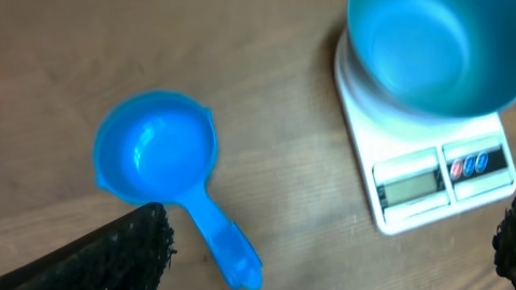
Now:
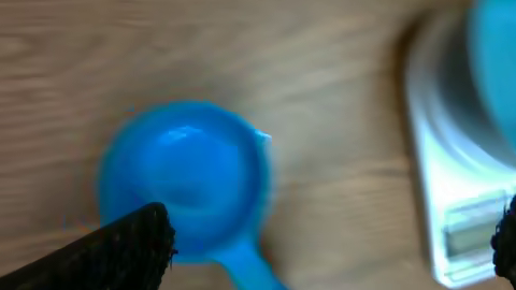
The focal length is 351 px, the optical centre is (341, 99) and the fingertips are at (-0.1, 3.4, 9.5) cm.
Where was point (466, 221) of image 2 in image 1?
[398, 176]
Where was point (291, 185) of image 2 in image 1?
[249, 160]
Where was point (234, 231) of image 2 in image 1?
[193, 180]
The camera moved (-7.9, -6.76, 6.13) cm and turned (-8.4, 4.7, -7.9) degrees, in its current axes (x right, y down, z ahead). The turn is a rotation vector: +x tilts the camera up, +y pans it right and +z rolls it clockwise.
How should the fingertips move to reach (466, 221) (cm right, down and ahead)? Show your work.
In image 1: (398, 176)
Lens distortion: small
Corrected for the turn = (398, 176) rotated by (8.4, -4.7, 7.9) degrees = (361, 128)
Parallax in x = 361 - 466 = -105 px
Pixels from centre = 361 - 341 = 20 px
Depth = (focal length * move right - pixels from centre * move ahead) / parallax = (351 * (-7.9) - 20 * 6.13) / (-105) = (-2772.9 - 122.6) / (-105) = -2895.5 / (-105) = 27.6 cm
Right of the camera = (x - centre x) * depth / focal length = (466 - 341) * 27.6 / 351 = 9.8 cm
Down from the camera = (y - centre y) * depth / focal length = (221 - 99) * 27.6 / 351 = 9.6 cm
Offset = (right, down, depth) - fingertips = (9.8, 9.6, 27.6) - (-0.1, 3.4, 9.5) = (9.9, 6.2, 18.1) cm
Would closing now pinch that exact spot? no
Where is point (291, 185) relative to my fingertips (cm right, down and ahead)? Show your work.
In image 1: (249, 160)
Lens distortion: small
Corrected for the turn = (249, 160) rotated by (8.4, -4.7, 7.9) degrees = (215, 94)
Parallax in y = 94 - 185 = -91 px
Pixels from centre = 94 - 99 = -5 px
Depth = (focal length * move down - pixels from centre * move ahead) / parallax = (351 * (-6.76) - (-5) * 6.13) / (-91) = (-2372.76 - (-30.65)) / (-91) = -2342.11 / (-91) = 25.7 cm
Right of the camera = (x - centre x) * depth / focal length = (291 - 341) * 25.7 / 351 = -3.7 cm
Down from the camera = (y - centre y) * depth / focal length = (185 - 99) * 25.7 / 351 = 6.3 cm
Offset = (right, down, depth) - fingertips = (-3.7, 6.3, 25.7) - (-0.1, 3.4, 9.5) = (-3.6, 2.9, 16.2) cm
Would closing now pinch that exact spot? no
